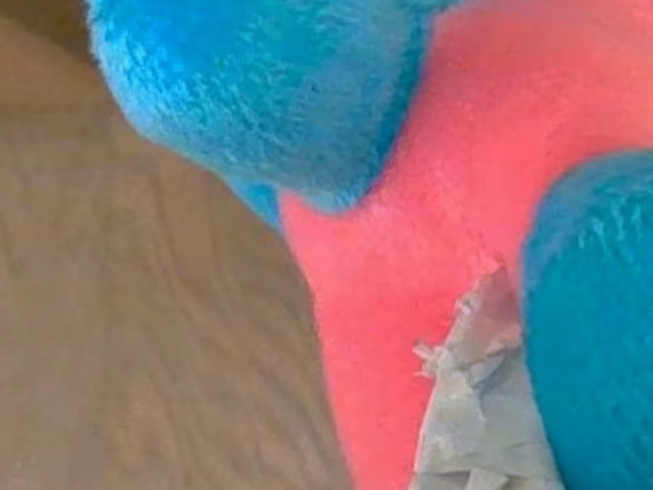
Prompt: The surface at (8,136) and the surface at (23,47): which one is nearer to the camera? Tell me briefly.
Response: The closer one is the surface at (23,47).

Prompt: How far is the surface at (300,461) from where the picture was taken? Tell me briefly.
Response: The surface at (300,461) sits about 0.580 meters away.

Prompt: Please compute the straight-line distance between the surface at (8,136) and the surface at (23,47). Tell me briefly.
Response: Somewhere around 0.151 meters.

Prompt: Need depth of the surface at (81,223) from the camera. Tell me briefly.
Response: It's roughly 0.614 meters from the lens.

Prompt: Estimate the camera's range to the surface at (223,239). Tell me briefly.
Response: I'd estimate 0.599 meters.

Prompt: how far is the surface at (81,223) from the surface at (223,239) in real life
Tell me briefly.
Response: Somewhere around 0.081 meters.

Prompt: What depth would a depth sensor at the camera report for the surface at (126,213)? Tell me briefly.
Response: I'd estimate 0.610 meters.

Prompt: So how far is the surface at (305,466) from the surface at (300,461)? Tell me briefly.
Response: Around 0.004 meters.

